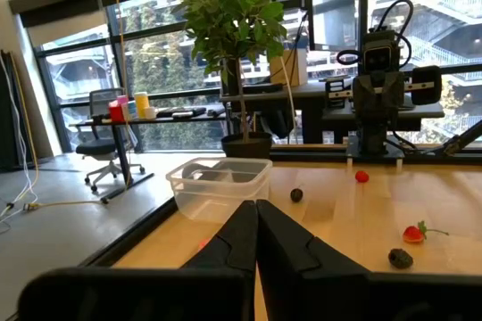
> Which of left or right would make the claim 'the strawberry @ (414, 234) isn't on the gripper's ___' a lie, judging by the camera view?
Right
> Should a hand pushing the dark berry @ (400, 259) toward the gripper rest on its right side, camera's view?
Yes
